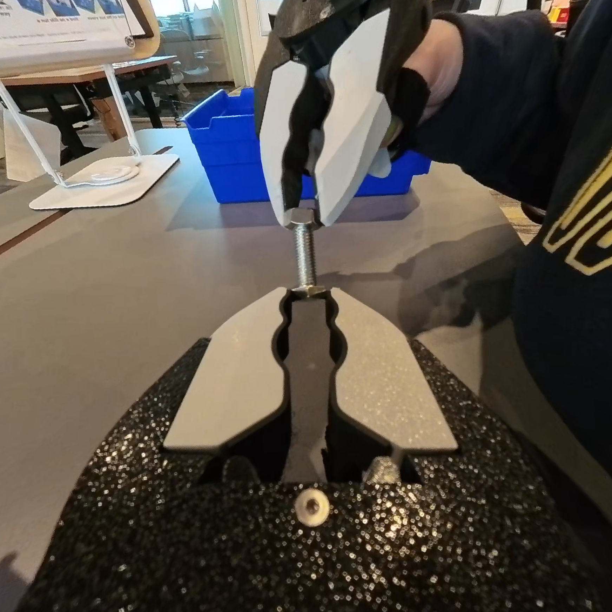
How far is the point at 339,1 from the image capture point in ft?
0.461

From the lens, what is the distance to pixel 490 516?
0.167ft

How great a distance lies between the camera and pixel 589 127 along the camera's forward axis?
142 millimetres

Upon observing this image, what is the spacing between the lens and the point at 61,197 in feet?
1.468

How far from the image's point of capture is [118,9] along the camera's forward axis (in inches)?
16.56

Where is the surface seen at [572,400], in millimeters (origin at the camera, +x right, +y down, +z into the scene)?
(134, 47, 139)

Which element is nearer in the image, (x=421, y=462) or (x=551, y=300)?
(x=421, y=462)

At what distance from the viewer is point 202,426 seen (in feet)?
0.219

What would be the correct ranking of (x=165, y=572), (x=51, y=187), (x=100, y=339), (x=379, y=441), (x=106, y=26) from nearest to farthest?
(x=165, y=572)
(x=379, y=441)
(x=100, y=339)
(x=106, y=26)
(x=51, y=187)

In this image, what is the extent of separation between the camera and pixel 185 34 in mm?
4891

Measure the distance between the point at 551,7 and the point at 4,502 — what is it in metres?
5.612

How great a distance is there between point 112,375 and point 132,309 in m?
0.071

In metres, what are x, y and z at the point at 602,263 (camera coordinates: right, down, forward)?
(0.115, -0.016, 0.108)

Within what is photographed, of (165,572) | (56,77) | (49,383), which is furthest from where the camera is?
(56,77)

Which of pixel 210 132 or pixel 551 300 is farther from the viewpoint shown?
pixel 210 132

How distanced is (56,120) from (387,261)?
2.831 meters

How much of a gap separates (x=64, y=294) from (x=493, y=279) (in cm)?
41.2

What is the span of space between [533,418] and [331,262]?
203 mm

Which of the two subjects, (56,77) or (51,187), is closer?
(51,187)

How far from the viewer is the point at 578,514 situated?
13.4cm

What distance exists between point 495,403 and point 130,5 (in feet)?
2.242

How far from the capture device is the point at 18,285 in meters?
0.295

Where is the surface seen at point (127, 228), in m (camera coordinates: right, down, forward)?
(-0.232, -0.100, 0.372)
